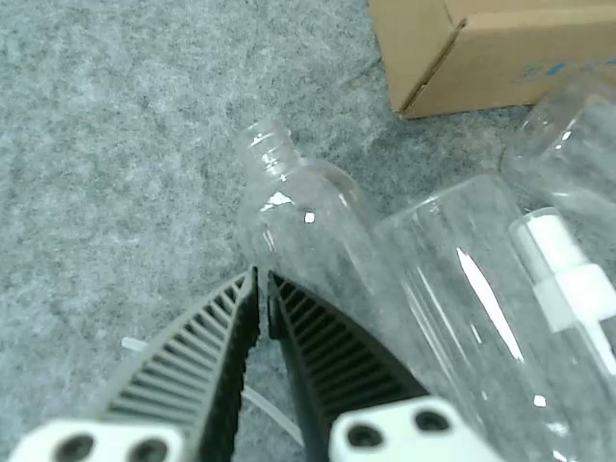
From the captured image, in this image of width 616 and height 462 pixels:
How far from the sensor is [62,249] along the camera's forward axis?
0.503 ft

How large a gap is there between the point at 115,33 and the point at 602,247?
0.682ft

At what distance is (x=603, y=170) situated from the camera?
0.525 ft

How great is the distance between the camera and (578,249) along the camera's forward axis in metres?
0.154

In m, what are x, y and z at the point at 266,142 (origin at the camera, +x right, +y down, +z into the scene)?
(-0.015, -0.034, 0.162)

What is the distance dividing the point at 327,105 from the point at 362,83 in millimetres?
18

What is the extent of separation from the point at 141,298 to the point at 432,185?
0.376 feet

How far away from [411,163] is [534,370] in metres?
0.085

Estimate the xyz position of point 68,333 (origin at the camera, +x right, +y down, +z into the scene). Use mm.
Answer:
(-80, 34, 147)

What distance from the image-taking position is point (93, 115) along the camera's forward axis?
16.4cm

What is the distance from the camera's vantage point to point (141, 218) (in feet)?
0.515

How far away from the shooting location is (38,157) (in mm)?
160

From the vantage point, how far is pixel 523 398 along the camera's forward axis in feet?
0.484

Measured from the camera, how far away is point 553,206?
0.166 metres

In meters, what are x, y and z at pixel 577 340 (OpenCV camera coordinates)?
(0.092, 0.036, 0.148)

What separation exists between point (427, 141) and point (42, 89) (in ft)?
0.490

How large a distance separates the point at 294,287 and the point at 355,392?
46 mm

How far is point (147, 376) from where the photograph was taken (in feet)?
0.299
